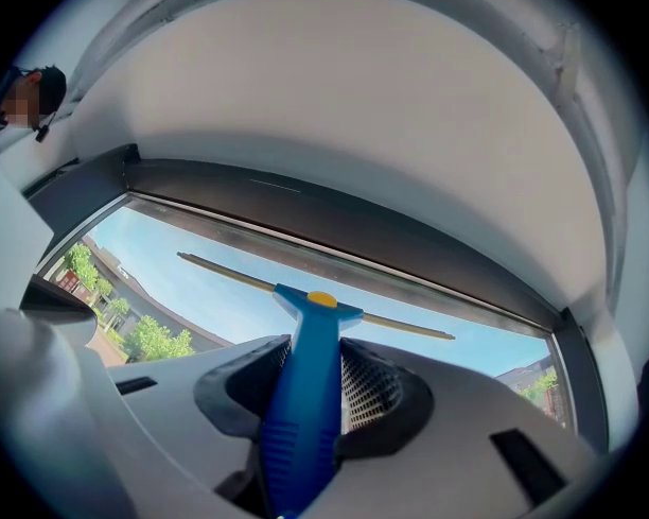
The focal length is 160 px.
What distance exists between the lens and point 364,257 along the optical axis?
0.806ft

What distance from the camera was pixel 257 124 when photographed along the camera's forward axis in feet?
0.579

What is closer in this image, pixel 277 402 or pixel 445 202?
pixel 277 402

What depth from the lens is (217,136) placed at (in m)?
0.190

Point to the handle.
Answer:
[302,416]

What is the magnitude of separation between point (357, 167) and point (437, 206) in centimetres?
13.5

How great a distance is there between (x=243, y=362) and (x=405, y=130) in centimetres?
26.6

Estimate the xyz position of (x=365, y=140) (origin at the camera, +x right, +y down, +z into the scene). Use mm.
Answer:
(53, -152, 175)

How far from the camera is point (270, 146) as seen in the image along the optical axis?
19.8cm

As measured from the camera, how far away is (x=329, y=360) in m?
0.078

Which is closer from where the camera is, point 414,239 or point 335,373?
point 335,373

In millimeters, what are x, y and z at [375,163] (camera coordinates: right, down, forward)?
(70, -129, 193)

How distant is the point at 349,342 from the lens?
0.089 metres

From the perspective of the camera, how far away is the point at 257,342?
0.083 m

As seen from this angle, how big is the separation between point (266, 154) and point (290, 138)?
0.045 m

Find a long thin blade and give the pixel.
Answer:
[230,274]

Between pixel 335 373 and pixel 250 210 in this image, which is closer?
pixel 335 373

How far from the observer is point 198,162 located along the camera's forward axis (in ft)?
0.727

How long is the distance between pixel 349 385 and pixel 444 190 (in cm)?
26.2
